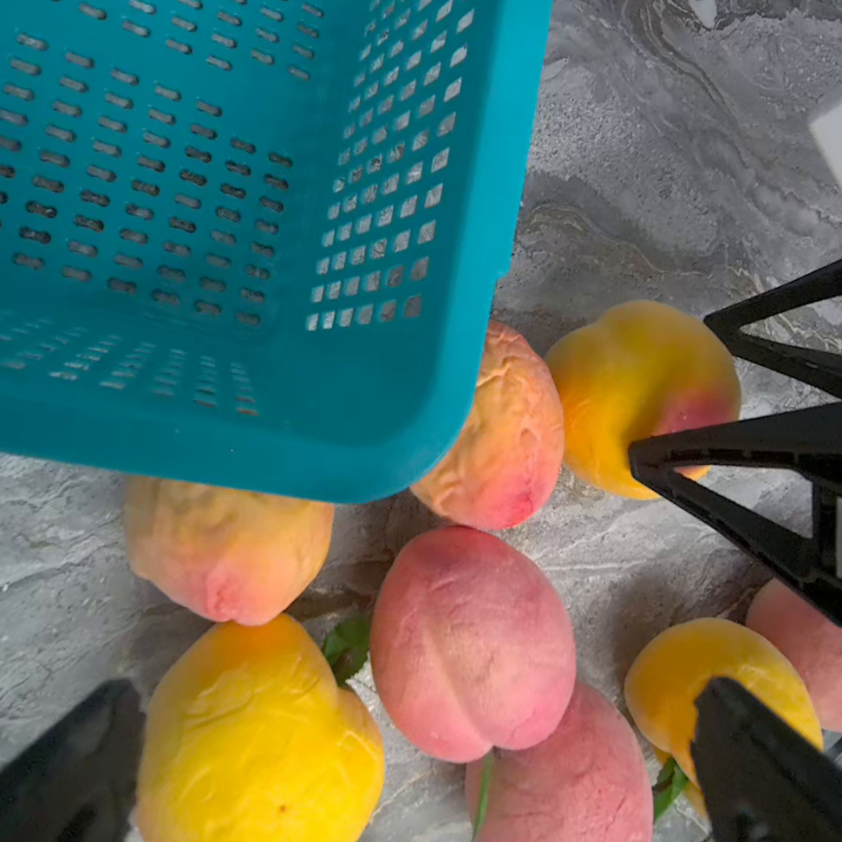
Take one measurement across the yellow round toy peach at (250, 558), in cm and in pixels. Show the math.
Real span ≈ 5.8 cm
Edge pixels: (127, 540), (320, 569)
Apparent span = sqrt((320 - 127)^2 + (569 - 540)^2) = 195 px
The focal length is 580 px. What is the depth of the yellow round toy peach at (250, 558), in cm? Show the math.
Distance from the camera = focal length * real span / apparent span = 580 * 5.8 / 195 = 17.3 cm
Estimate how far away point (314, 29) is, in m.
0.244
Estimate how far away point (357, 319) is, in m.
0.193
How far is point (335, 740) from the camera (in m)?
0.177
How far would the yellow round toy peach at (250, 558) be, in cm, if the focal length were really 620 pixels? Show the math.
Distance from the camera = focal length * real span / apparent span = 620 * 5.8 / 195 = 18.4 cm
